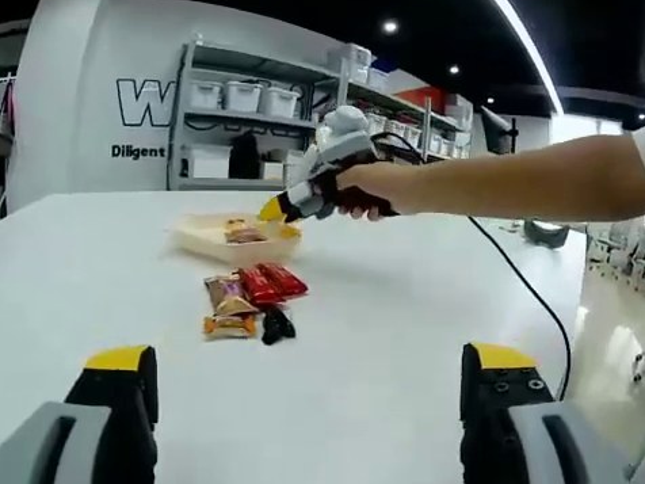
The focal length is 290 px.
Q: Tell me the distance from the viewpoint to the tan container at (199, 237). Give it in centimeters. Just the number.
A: 37.6
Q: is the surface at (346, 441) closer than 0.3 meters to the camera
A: yes
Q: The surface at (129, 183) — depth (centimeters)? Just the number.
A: 218.9
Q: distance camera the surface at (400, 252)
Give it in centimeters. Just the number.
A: 53.3
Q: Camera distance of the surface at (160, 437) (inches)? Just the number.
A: 4.5
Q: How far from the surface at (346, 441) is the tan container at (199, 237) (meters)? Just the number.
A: 0.326
